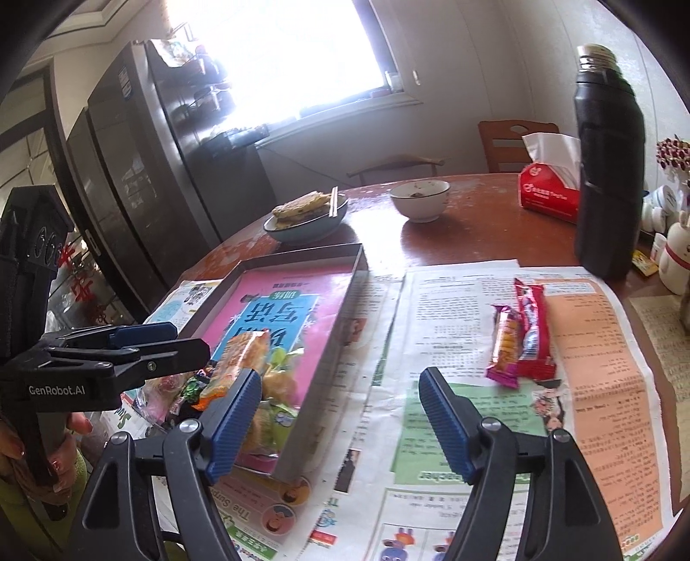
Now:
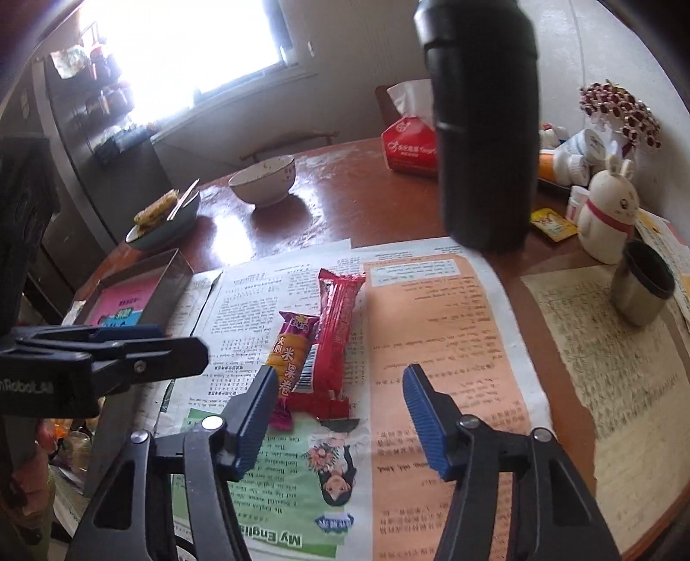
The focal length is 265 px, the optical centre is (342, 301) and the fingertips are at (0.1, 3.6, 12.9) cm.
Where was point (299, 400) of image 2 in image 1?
[525, 366]
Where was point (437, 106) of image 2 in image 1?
[586, 170]
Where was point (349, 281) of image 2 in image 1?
[539, 289]
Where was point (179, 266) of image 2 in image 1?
[363, 260]
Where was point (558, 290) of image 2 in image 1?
[650, 309]
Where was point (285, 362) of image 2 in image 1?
[513, 339]
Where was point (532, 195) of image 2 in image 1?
[635, 242]
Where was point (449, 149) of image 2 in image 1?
[589, 202]
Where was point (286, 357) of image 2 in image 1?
[514, 335]
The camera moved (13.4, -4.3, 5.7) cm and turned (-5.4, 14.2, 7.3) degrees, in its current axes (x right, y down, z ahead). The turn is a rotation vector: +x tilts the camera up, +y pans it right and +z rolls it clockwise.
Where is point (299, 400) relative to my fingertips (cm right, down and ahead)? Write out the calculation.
Same point in image 1: (525, 366)
Lens distortion: too large to triangulate
Depth ~ 15.5 cm
Right of the camera ~ -2.6 cm
Down from the camera ~ 6.1 cm
Offset = (right, down, depth) - fingertips = (-2.6, 6.1, 15.5) - (0.1, 3.6, 12.9) = (-2.7, 2.5, 2.6) cm
Between the fingers? no
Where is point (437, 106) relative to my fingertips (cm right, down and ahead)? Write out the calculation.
Same point in image 1: (586, 170)
Lens distortion: too large to triangulate
Depth ~ 16.7 cm
Right of the camera ~ 8.1 cm
Down from the camera ~ -16.4 cm
Offset = (right, down, depth) - fingertips = (8.1, -16.4, 16.7) - (0.1, 3.6, 12.9) = (8.0, -20.0, 3.8) cm
Between the fingers? no
